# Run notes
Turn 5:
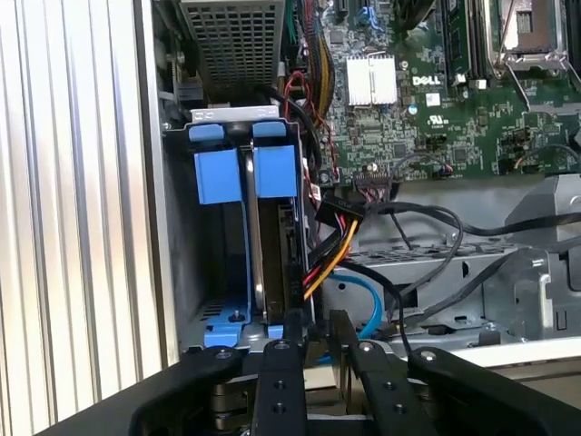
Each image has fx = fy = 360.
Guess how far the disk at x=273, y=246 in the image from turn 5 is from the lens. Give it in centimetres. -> 19.2 centimetres
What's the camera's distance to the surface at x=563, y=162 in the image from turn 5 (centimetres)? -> 34.6 centimetres
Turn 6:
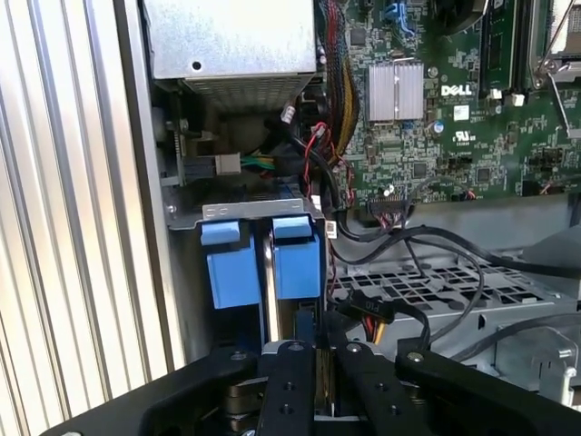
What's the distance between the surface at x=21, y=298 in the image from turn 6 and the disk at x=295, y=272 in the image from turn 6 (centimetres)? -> 28.9 centimetres
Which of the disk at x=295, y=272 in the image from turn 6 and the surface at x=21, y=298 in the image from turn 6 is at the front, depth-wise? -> The disk at x=295, y=272 in the image from turn 6
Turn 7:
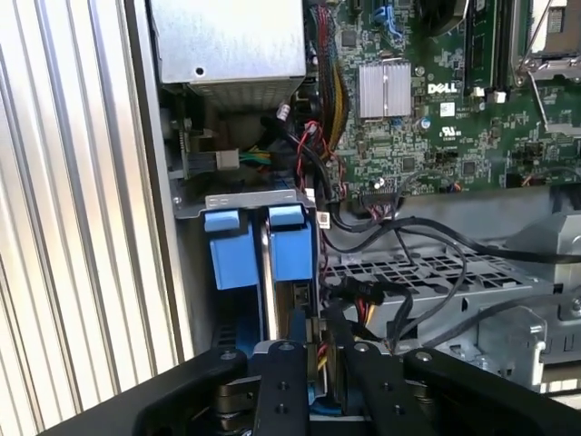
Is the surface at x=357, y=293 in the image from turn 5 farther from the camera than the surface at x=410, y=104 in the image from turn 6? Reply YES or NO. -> NO
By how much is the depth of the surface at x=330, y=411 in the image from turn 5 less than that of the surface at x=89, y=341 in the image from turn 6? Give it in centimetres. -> 15.8 centimetres
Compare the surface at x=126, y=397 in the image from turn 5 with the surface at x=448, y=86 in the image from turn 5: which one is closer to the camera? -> The surface at x=126, y=397 in the image from turn 5
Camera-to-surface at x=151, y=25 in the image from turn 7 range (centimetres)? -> 14.9 centimetres
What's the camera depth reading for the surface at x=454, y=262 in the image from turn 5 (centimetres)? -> 25.4 centimetres
